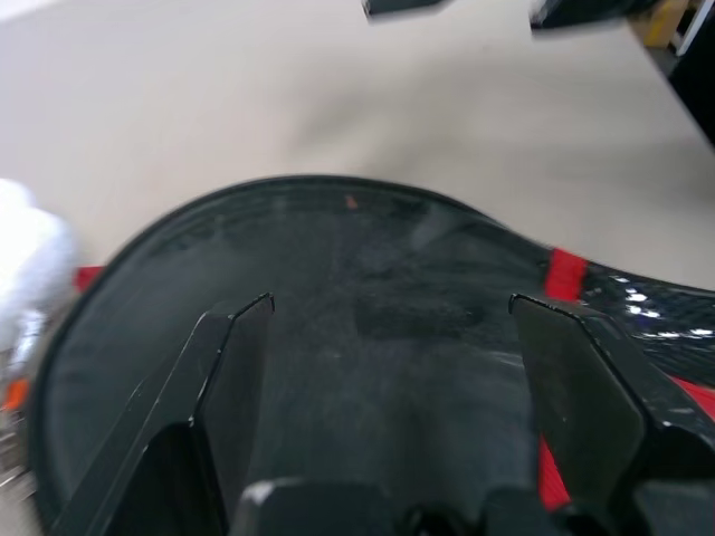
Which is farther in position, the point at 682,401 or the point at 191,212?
the point at 191,212

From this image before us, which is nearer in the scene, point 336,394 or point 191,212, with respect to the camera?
point 336,394

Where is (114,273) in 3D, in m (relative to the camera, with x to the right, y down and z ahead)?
(-0.107, 0.002, 0.191)

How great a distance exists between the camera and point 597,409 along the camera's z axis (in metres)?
0.069

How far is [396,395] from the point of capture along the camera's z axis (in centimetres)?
15.1

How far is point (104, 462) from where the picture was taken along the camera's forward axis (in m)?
0.056

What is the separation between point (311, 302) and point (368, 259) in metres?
0.031

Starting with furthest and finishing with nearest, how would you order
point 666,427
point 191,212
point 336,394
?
point 191,212, point 336,394, point 666,427

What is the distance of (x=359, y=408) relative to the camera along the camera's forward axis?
14.9 cm

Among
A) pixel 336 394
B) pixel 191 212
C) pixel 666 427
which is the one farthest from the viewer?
pixel 191 212

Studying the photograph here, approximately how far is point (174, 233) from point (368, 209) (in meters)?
0.090

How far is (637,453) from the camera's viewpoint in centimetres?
6.1

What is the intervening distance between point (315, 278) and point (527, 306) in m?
0.105

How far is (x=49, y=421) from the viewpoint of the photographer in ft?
0.487

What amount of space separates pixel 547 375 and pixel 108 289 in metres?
0.175

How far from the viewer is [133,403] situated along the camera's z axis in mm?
60

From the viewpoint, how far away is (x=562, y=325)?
0.082 meters

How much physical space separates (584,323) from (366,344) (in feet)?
0.317

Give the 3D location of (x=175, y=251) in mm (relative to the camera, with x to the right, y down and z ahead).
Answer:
(-82, -8, 197)

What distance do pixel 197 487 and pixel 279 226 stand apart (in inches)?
5.95

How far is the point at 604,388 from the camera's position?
0.068m

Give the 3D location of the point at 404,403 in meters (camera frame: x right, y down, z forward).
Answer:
(0.015, 0.046, 0.149)

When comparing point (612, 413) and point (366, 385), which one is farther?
point (366, 385)
